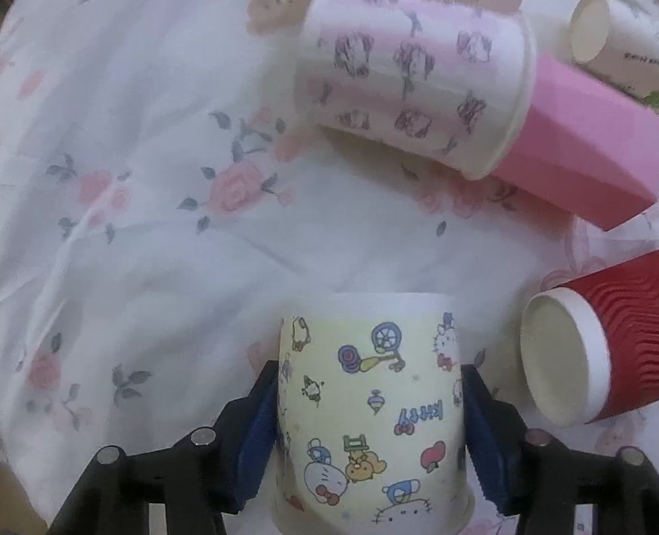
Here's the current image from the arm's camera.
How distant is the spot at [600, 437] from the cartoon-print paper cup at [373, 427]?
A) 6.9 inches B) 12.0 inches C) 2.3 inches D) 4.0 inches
A
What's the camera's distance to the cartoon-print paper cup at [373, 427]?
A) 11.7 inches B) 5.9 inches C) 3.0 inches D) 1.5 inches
C
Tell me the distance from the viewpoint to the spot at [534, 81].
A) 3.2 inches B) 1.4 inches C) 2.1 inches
A
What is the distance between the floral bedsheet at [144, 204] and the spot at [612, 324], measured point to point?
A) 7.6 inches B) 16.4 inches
A
